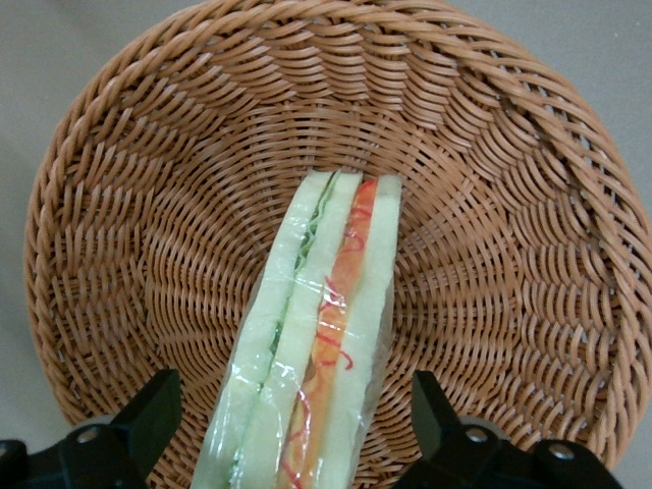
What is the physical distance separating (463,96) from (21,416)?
1.208ft

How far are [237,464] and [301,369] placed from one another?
0.111 ft

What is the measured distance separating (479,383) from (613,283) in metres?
0.089

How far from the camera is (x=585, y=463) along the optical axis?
0.092m

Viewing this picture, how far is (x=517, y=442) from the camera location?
19.8 cm

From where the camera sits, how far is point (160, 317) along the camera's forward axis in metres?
0.240

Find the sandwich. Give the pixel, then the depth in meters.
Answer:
(317, 337), 0.139 meters

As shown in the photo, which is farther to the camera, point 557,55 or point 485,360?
point 485,360

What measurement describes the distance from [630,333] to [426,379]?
0.086 m

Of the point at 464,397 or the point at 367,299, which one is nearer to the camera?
the point at 367,299

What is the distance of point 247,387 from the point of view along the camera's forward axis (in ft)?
0.430

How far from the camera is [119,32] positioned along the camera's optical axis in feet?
0.718

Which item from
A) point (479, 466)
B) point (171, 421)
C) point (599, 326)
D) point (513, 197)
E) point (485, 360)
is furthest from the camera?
point (485, 360)

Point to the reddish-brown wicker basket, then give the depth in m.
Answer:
[509,256], 0.198 m

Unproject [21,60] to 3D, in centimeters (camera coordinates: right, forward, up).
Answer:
(-18.1, 23.3, 11.2)

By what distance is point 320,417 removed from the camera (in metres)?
0.129

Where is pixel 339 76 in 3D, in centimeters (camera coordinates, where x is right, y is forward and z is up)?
(0.5, 17.9, 7.8)

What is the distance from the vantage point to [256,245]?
219 mm

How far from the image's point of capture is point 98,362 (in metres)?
0.225
